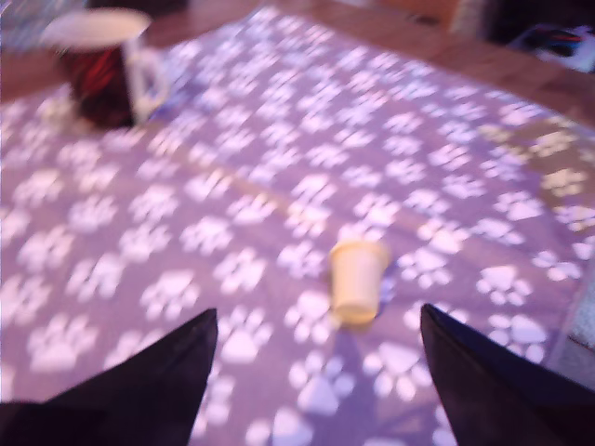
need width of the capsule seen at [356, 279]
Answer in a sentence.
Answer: I'd put it at 0.028 meters.
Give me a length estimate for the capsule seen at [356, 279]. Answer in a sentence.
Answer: It measures roughly 0.049 meters.
